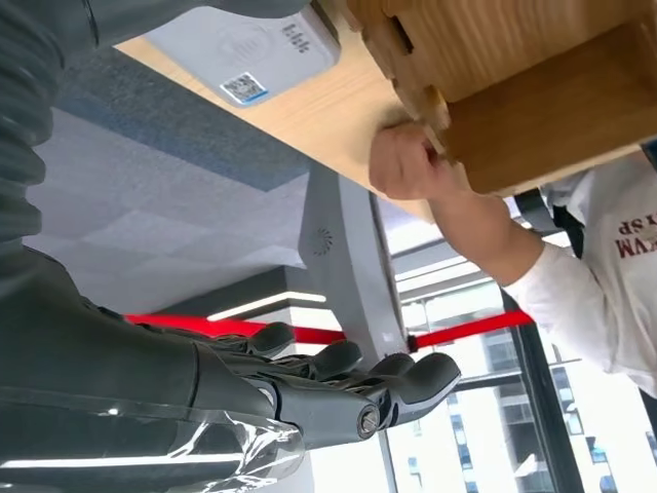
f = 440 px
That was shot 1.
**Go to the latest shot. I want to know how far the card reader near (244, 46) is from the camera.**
26.1 centimetres

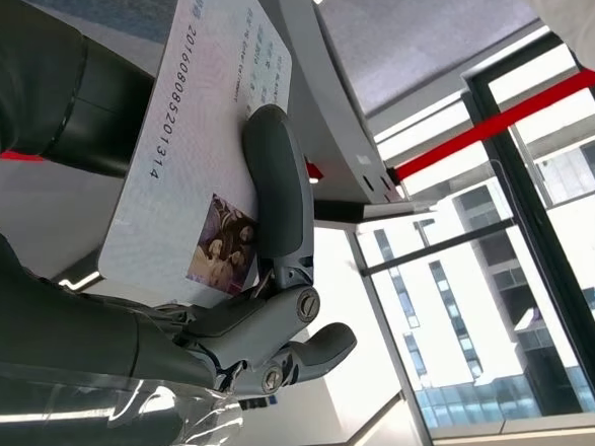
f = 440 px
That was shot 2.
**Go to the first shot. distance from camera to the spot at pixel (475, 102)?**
24.9 centimetres

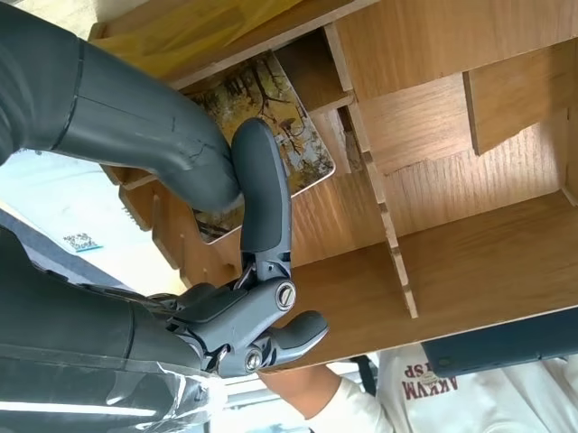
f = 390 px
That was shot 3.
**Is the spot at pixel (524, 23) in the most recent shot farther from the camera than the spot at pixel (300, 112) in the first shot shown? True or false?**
false

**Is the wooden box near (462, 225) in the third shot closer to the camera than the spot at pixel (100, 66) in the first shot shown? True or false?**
true

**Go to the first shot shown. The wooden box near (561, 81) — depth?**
22.1 centimetres

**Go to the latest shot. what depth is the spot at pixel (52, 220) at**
25.5 centimetres

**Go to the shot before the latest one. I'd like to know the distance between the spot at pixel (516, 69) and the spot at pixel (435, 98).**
63.1 centimetres

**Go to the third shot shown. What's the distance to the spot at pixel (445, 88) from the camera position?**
18.4 centimetres

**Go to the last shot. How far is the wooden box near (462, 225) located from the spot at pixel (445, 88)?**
9.4 centimetres

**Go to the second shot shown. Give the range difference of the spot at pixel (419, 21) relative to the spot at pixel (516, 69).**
-93.5 centimetres

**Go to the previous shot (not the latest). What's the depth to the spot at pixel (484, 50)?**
315.8 centimetres

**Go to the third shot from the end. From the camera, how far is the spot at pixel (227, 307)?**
345.1 centimetres

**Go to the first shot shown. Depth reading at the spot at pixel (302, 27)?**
25.3 centimetres

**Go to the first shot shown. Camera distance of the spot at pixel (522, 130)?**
22.9 centimetres

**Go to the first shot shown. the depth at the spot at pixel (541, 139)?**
22.2 centimetres

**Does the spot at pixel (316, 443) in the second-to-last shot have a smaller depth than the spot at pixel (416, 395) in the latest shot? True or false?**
false

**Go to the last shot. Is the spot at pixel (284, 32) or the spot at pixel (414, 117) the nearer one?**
the spot at pixel (284, 32)

